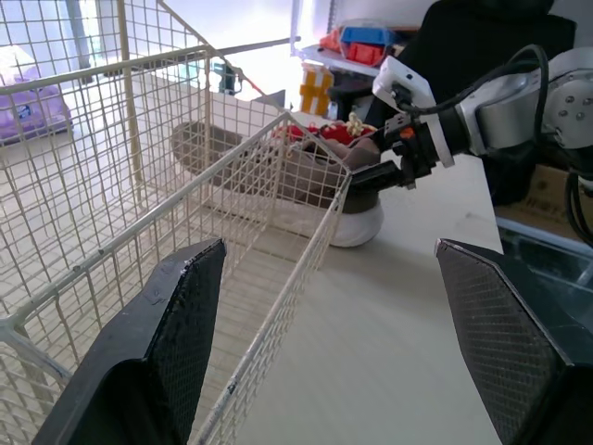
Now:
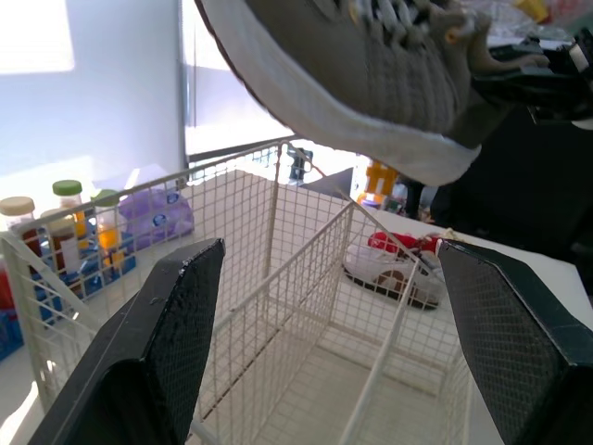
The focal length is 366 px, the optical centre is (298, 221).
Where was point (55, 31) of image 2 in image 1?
out of view
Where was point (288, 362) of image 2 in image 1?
[162, 245]
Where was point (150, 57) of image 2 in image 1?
out of view
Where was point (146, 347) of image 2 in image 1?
on the gripper
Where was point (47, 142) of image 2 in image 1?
out of view
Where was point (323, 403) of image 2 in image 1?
hidden
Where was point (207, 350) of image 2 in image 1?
on the gripper
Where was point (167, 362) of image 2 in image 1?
on the gripper
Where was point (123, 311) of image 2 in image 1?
on the gripper
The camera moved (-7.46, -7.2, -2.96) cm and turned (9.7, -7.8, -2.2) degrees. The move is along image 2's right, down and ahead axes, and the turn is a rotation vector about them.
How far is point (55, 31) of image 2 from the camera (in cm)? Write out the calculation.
Same point in image 1: out of view, so can't triangulate
Estimated depth ≈ 68.2 cm
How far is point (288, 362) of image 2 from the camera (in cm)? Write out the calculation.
Same point in image 1: (162, 245)
Lens distortion: small
Corrected for the turn = (162, 245) rotated by (-9.7, 7.8, 2.2) degrees = (212, 302)
Parallax in x = 212 − 288 = -76 px
Pixels from centre = 212 − 298 = -86 px
Depth = (focal length × move right − pixels from centre × move ahead) / parallax = (366 × (-7.46) − (-86) × (-2.96)) / (-76) = (-2730.36 − 254.56) / (-76) = -2984.92 / (-76) = 39.3 cm
